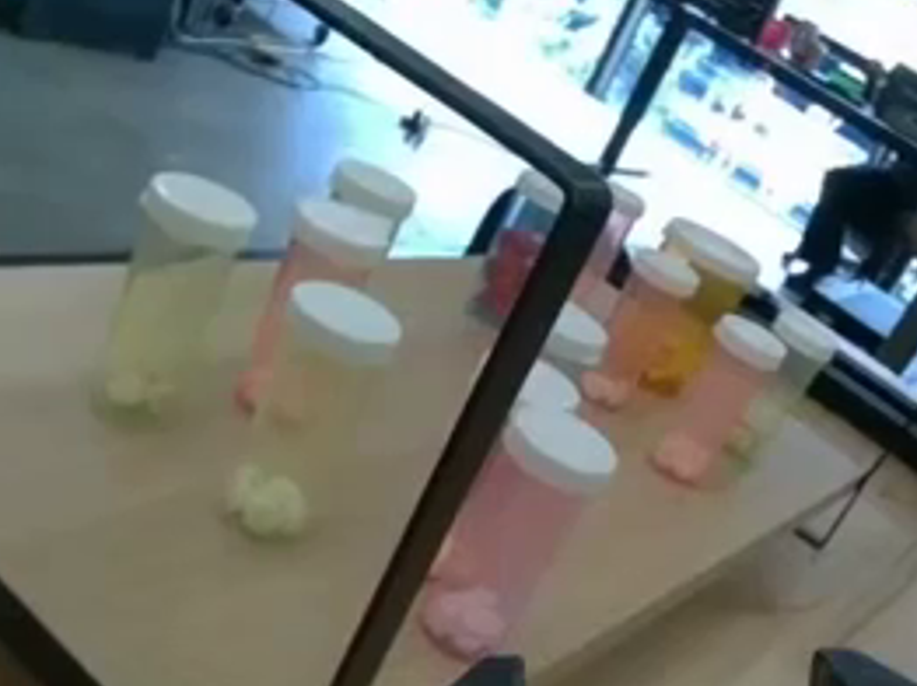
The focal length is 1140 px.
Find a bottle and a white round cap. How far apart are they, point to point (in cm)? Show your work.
Bottle: pixel (197, 218), depth: about 28.1 cm
White round cap: pixel (337, 229), depth: about 30.8 cm
Difference across the image: about 3.0 cm
Depth difference = 30.8 - 28.1 = 2.7 cm
Total distance = sqrt(difference across the image^2 + depth difference^2) = sqrt(3.0^2 + 2.7^2) = 4.0 cm
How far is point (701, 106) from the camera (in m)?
3.41
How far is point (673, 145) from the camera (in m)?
3.48
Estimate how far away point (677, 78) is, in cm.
342.8
